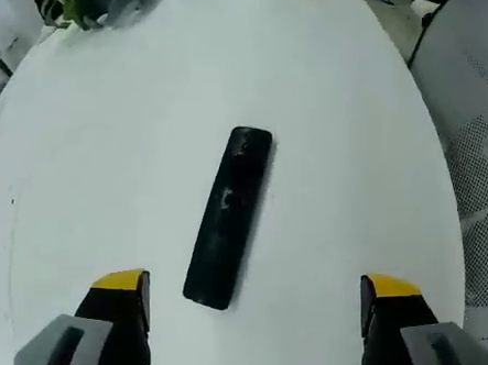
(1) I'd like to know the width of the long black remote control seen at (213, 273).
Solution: 3.6 centimetres
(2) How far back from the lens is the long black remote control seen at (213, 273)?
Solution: 15.3 centimetres
